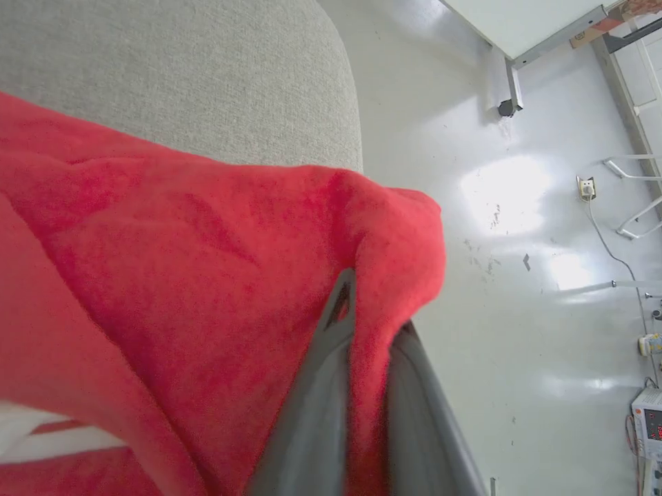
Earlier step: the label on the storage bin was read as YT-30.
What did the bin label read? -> YT-30
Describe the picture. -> A dark gripper pinches the edge of a red fabric item lying on a grey fabric-covered surface, with a shiny pale floor and some equipment beyond.
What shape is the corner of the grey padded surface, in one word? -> Rounded
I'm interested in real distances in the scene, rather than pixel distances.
Find the distance between pixel (203,135) and pixel (128,96). -> 1.6 inches
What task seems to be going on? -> Handling a red cloth
How much distance lies between pixel (90,386) and the garment near (152,275), point to point? -> 1.4 inches
How far into the scene is pixel (128,96), counting from the camera? -> 7.2 inches
